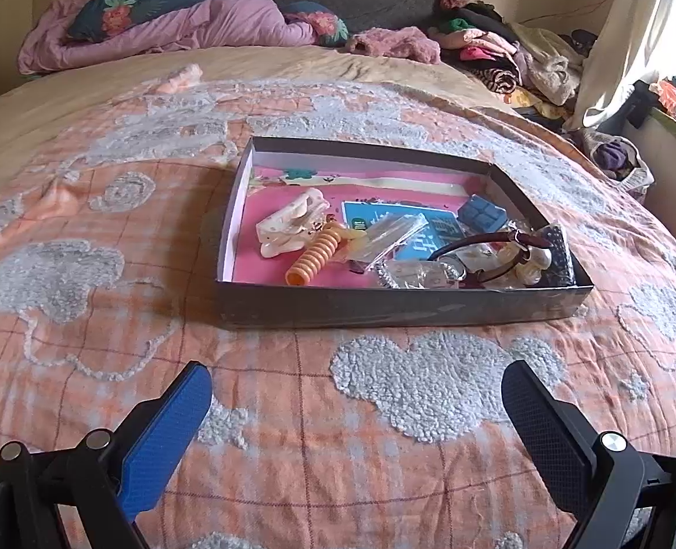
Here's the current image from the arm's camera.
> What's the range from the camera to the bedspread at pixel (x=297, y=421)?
19 cm
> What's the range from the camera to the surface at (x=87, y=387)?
18 cm
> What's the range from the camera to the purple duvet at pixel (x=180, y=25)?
108 cm
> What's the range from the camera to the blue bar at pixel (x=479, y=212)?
32 cm
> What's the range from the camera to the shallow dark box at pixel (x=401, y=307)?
23 cm
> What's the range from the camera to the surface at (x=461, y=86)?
105 cm
